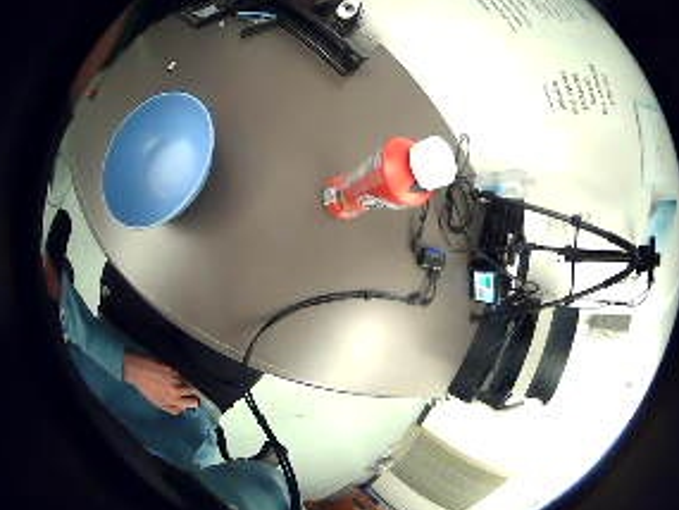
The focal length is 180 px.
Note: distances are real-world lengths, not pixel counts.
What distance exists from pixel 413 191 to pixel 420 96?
457 millimetres

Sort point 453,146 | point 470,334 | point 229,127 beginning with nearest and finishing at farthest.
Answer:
1. point 229,127
2. point 453,146
3. point 470,334

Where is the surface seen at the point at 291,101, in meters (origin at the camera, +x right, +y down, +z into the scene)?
(-0.084, -0.243, 0.222)

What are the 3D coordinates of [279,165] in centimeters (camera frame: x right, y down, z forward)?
(-8.7, -12.4, 23.1)

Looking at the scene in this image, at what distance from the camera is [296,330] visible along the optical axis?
266 millimetres

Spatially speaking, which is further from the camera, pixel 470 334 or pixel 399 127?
pixel 470 334

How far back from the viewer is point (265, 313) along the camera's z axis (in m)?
0.244

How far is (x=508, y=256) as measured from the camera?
445mm

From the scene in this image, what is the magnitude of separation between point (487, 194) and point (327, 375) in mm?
650

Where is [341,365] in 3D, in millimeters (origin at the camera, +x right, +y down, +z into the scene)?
(1, 208, 308)

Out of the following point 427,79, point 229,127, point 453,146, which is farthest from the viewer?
point 453,146

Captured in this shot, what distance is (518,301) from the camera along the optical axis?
17.01 inches

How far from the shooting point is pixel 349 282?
0.989 ft

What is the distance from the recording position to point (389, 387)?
0.375 meters

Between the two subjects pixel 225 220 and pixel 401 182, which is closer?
pixel 401 182

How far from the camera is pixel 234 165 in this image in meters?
0.203

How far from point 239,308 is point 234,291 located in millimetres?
24

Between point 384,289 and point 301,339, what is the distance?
6.92 inches

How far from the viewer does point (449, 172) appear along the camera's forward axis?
0.115m

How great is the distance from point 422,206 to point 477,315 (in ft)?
1.654

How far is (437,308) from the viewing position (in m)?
0.430

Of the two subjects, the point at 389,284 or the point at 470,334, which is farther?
the point at 470,334

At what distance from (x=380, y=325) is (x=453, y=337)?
1.179 ft
